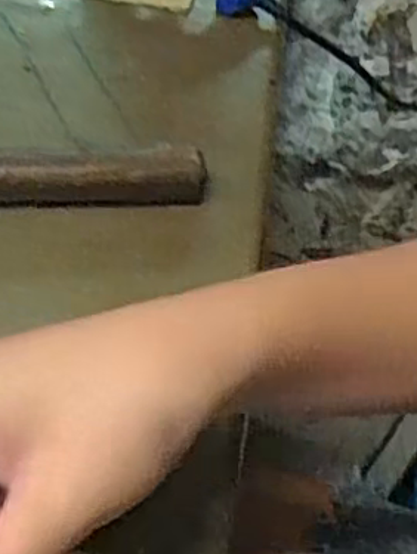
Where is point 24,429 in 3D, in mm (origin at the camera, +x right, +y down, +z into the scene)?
(-48, 39, 207)

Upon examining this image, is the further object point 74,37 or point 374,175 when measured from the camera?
point 374,175

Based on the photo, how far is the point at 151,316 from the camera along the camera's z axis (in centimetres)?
23.1

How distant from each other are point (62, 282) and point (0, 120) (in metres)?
0.114

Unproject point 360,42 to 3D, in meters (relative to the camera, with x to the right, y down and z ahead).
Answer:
(0.097, -0.152, 0.571)

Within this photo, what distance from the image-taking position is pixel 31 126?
0.411 m

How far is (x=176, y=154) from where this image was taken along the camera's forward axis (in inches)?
14.80

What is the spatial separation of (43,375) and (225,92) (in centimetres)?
27.0

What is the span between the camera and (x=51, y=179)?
36.4 cm

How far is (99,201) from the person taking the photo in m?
0.376

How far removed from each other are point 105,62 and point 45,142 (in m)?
0.068

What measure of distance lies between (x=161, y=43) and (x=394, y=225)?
284 millimetres

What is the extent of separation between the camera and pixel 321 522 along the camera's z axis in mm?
460

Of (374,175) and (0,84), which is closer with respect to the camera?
(0,84)

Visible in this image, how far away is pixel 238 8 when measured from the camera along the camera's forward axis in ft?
1.609

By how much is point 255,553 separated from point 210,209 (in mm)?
197

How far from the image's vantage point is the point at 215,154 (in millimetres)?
411

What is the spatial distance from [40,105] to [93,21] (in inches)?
3.19

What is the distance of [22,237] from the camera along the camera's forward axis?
0.363 m

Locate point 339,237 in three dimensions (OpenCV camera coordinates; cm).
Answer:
(10.5, -3.1, 69.7)
